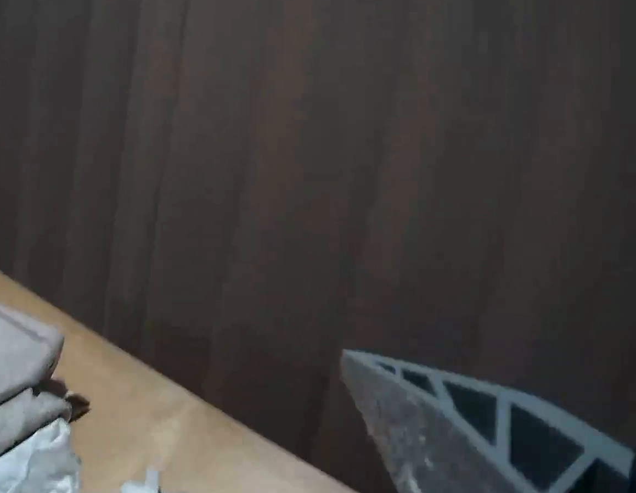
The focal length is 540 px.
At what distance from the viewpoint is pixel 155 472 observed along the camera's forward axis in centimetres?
38.2

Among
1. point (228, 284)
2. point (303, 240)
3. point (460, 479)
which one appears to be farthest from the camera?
point (228, 284)

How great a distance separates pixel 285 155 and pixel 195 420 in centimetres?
64.1

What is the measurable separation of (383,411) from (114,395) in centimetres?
42.6

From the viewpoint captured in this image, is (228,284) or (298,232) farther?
(228,284)

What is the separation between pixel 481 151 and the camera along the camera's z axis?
85.4cm

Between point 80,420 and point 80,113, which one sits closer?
point 80,420

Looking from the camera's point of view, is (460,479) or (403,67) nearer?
(460,479)

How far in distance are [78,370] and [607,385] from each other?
727mm

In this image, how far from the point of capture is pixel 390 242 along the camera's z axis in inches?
37.39

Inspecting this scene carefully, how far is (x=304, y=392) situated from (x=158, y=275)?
0.428 m

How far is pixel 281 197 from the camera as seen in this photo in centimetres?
103.9

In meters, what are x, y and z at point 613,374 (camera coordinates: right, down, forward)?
(0.423, 0.181, 0.814)

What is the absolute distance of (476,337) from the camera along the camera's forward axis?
2.973 feet

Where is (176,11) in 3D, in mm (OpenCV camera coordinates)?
(-284, -509, 1088)

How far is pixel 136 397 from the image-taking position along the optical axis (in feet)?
1.559

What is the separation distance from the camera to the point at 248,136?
41.35 inches

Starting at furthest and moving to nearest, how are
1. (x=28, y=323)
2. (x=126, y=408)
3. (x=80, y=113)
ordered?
(x=80, y=113), (x=126, y=408), (x=28, y=323)

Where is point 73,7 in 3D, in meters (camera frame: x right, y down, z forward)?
(-0.610, -0.626, 1.239)

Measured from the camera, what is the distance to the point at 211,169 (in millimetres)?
1105

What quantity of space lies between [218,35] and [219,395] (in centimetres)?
77.7

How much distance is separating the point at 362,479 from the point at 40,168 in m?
1.144

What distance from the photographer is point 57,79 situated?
131.0 centimetres
